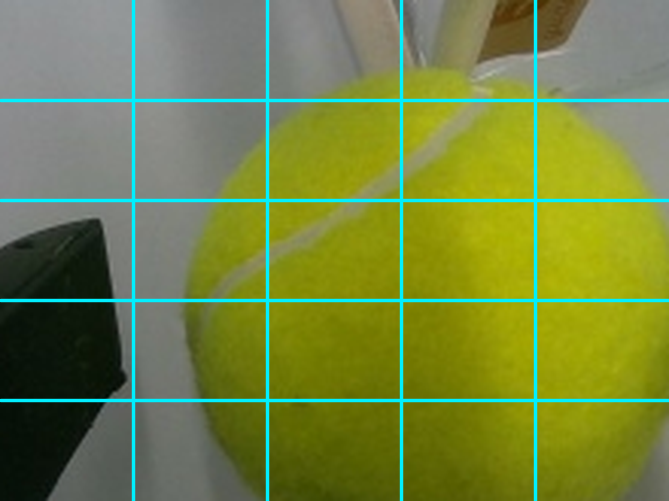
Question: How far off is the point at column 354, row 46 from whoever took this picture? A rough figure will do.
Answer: 5 inches

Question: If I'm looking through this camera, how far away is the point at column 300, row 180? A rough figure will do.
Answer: 3 inches

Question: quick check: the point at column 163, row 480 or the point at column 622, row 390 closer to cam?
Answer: the point at column 622, row 390

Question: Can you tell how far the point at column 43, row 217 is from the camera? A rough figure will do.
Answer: 5 inches

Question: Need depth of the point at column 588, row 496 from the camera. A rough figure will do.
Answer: 3 inches

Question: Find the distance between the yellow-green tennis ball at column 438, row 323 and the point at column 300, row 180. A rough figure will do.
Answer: 1 inch

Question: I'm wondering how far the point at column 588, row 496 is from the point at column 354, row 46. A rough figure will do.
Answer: 4 inches

